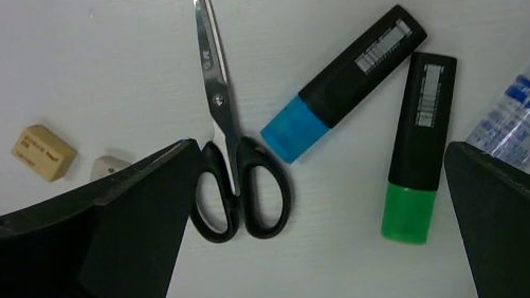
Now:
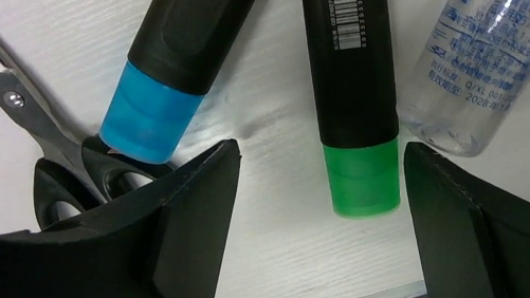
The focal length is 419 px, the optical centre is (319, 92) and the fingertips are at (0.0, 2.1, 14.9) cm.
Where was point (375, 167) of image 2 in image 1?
[417, 207]
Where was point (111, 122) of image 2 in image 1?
[270, 128]
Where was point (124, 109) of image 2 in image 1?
[282, 122]
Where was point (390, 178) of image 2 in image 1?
[424, 219]
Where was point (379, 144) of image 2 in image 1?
[425, 190]
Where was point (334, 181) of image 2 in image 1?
[388, 211]
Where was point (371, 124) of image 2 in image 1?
[424, 175]
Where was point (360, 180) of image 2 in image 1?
[405, 213]
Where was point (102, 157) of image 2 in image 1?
[249, 151]
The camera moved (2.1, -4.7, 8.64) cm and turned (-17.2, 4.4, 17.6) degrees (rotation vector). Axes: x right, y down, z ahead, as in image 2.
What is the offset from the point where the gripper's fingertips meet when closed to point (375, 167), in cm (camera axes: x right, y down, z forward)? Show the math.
Match in image 1: (417, 207)
Lens distortion: small
Without the rotation = (417, 207) rotated by (17.2, -4.4, -17.6) degrees = (392, 51)
Parallax in y = 51 - 167 = -116 px
Pixels from centre = 51 - 92 = -41 px
Depth = (focal length * move down - pixels from centre * move ahead) / parallax = (419 * (-4.7) - (-41) * 8.64) / (-116) = (-1969.3 - (-354.24)) / (-116) = -1615.06 / (-116) = 13.9 cm
Right of the camera = (x - centre x) * depth / focal length = (375 - 319) * 13.9 / 419 = 1.9 cm
Down from the camera = (y - centre y) * depth / focal length = (167 - 92) * 13.9 / 419 = 2.5 cm
From the fingertips = (right, down, depth) - fingertips = (1.9, 2.5, 13.9) - (0.0, 2.1, 14.9) = (1.9, 0.4, -1.0) cm
Is that point where the fingertips would close? yes
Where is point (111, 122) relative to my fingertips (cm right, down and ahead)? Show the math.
Match in image 1: (270, 128)
Lens distortion: small
Without the rotation = (270, 128) rotated by (17.2, -4.4, -17.6) degrees = (230, 21)
Parallax in x = 230 - 111 = 119 px
Pixels from centre = 230 - 319 = -89 px
Depth = (focal length * move right - pixels from centre * move ahead) / parallax = (419 * 2.1 - (-89) * 8.64) / 119 = (879.9 - (-768.96)) / 119 = 1648.86 / 119 = 13.9 cm
Right of the camera = (x - centre x) * depth / focal length = (111 - 319) * 13.9 / 419 = -6.9 cm
Down from the camera = (y - centre y) * depth / focal length = (122 - 92) * 13.9 / 419 = 1.0 cm
From the fingertips = (right, down, depth) - fingertips = (-6.9, 1.0, 13.9) - (0.0, 2.1, 14.9) = (-6.9, -1.1, -1.0) cm
Is that point where the fingertips would close? no
